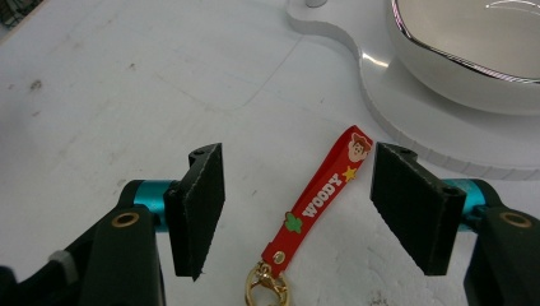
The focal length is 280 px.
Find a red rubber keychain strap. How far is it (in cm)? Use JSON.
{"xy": [349, 151], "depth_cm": 17.3}
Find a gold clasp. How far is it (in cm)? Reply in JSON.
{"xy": [259, 277], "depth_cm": 16.6}
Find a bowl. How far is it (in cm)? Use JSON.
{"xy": [465, 41], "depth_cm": 18.6}
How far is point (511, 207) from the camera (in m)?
0.151
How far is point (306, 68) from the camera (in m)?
0.234
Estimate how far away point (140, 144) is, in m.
0.253
